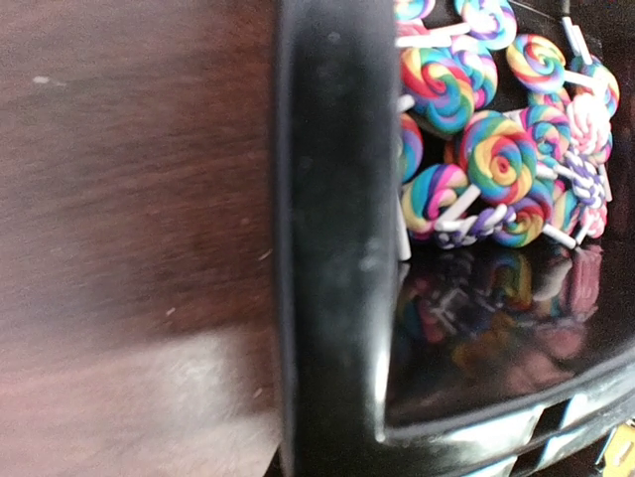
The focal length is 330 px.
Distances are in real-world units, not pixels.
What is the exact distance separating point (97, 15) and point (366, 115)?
107 mm

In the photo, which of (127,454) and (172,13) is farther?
(127,454)

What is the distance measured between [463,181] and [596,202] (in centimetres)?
6.7

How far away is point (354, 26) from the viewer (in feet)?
0.097

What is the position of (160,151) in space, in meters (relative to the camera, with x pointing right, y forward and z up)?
(-0.052, 0.093, 0.030)

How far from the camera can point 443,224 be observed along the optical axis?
0.310 ft

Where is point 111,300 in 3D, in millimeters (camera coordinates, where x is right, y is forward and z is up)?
(-72, 96, -17)

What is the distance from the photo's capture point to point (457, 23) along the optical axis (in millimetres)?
92

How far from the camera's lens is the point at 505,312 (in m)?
0.066

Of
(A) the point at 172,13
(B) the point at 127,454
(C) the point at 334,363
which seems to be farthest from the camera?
(B) the point at 127,454

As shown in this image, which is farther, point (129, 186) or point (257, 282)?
point (257, 282)

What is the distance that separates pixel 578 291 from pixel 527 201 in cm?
3.6

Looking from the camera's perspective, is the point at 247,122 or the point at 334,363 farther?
the point at 247,122

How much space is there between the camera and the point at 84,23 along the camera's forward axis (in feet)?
0.233

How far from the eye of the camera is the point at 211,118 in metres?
0.097

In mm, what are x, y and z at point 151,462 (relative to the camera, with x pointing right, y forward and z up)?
(-77, 113, -95)

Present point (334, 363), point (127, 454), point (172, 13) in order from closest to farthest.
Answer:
point (334, 363)
point (172, 13)
point (127, 454)

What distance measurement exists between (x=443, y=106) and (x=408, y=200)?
0.029m

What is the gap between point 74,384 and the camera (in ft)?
0.310

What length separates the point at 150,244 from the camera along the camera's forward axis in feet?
0.322

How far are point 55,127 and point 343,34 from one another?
0.327 feet

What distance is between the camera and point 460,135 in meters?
0.089

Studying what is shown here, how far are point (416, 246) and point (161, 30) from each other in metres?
0.109
